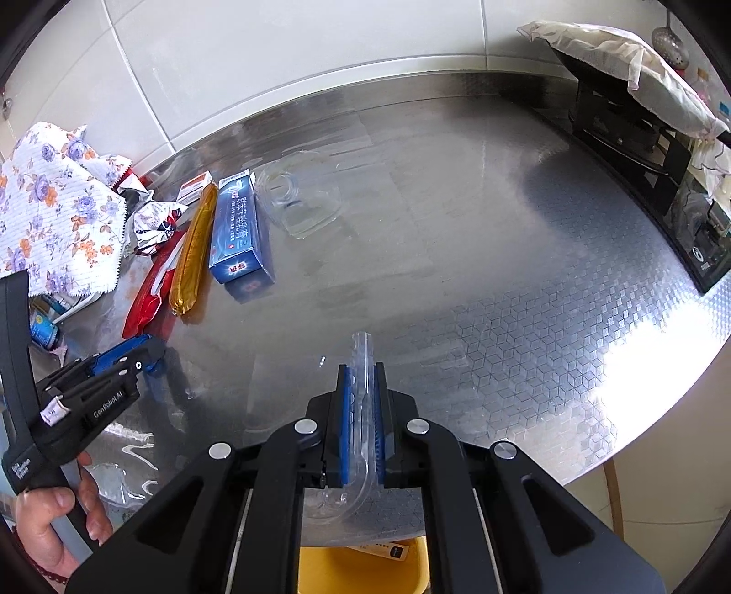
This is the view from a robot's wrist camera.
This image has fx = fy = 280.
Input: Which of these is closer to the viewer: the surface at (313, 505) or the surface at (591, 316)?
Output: The surface at (313, 505)
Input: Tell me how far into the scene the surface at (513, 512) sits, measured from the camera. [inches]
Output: About 1.6 inches
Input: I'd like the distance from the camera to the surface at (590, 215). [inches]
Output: About 7.2 inches
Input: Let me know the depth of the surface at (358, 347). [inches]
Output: About 5.7 inches
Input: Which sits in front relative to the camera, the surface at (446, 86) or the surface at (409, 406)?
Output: The surface at (409, 406)
